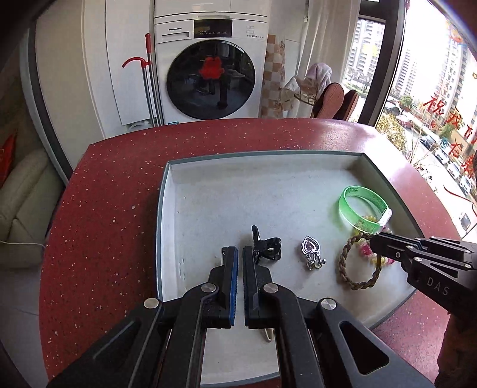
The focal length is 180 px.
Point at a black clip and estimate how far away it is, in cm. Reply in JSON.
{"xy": [269, 248], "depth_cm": 15.1}
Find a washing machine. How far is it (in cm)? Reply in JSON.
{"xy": [211, 55], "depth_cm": 71.1}
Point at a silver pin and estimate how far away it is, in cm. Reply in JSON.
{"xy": [310, 245], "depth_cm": 15.9}
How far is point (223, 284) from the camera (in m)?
0.083
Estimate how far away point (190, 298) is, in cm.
7.0
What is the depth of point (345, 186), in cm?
22.9
